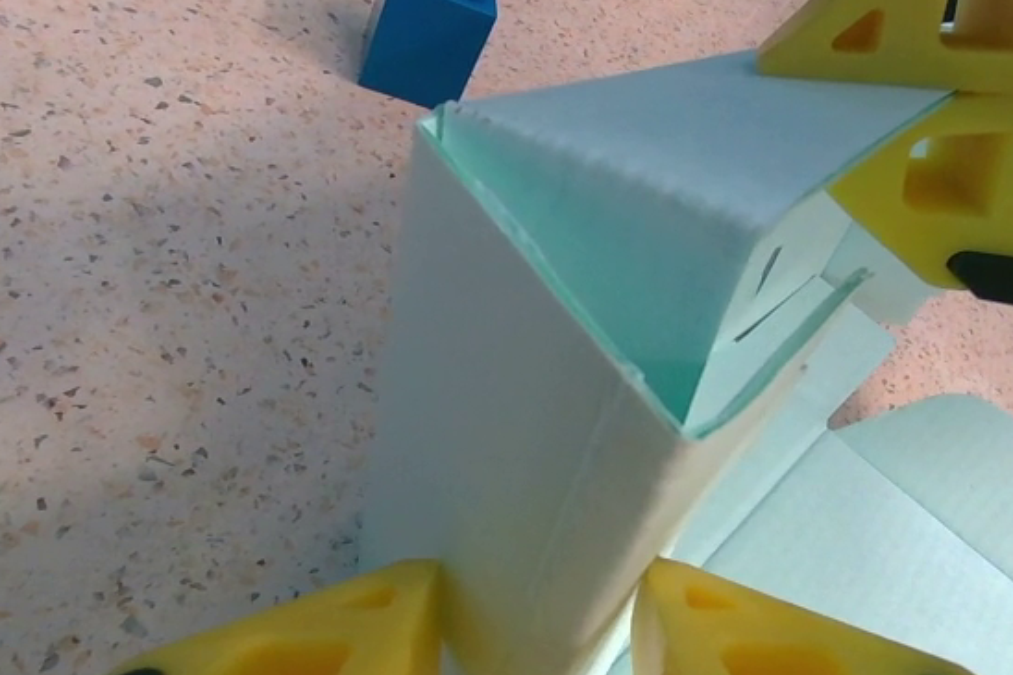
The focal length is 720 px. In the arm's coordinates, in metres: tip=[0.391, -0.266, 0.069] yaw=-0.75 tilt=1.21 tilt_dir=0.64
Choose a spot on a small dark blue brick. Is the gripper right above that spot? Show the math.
Small dark blue brick: pixel (426, 17)
Where the gripper would land: (536, 600)
Gap right in the picture ≈ -0.027 m
Gap up in the picture ≈ 0.171 m
Picture right, in the arm's axes = (cos(yaw), sin(yaw)) = (cos(-0.75), sin(-0.75)) = (0.732, -0.682)
Picture up, in the arm's axes = (-sin(yaw), cos(yaw)) = (0.682, 0.732)
Move = gap right * picture right + gap up * picture up = -0.027 * (0.732, -0.682) + 0.171 * (0.682, 0.732) = (0.097, 0.144) m
Goal = tip + move = (0.391, -0.266) + (0.097, 0.144) = (0.488, -0.122) m
Length of the move = sqrt(0.097^2 + 0.144^2) = 0.174 m
Lined up (within 0.02 m)? 0.174 >= 0.02, so no
